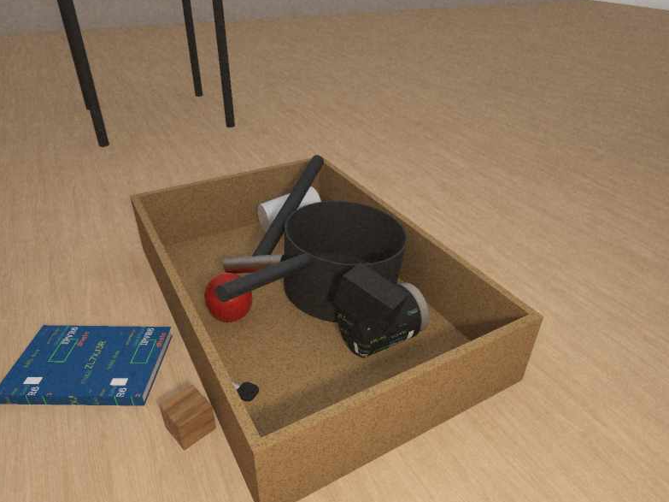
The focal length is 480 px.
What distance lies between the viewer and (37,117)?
5.219 ft

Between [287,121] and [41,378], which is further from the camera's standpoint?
[287,121]

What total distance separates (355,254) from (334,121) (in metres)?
0.823

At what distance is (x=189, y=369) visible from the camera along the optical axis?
2.283ft

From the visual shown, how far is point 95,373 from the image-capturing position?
0.664 m

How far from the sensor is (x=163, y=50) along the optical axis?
8.125 ft

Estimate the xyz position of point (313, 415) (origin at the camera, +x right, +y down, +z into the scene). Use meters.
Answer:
(-0.021, 0.167, 0.490)

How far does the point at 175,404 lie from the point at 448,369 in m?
0.333

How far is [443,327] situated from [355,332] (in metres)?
0.170

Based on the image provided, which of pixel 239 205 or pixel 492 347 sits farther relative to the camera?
pixel 239 205

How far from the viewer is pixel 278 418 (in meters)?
0.624

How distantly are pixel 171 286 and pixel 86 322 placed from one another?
19.8cm

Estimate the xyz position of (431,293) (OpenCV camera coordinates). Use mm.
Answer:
(162, 72, 807)

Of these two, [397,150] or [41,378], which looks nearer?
[41,378]

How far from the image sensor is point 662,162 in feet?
4.471

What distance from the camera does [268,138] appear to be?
1463mm

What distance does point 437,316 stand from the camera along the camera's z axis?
2.607 ft
